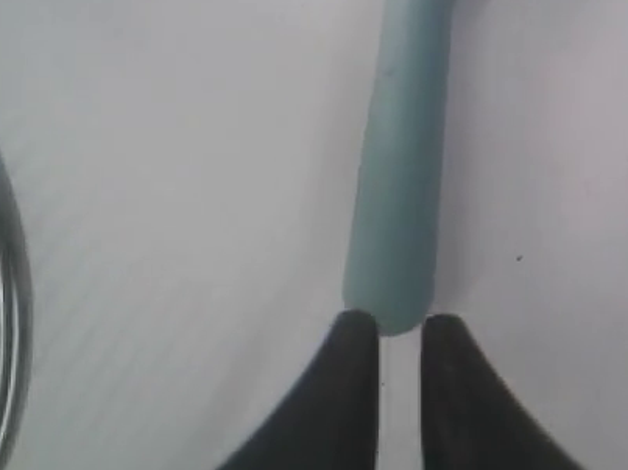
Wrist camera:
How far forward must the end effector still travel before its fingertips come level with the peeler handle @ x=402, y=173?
8.0 centimetres.
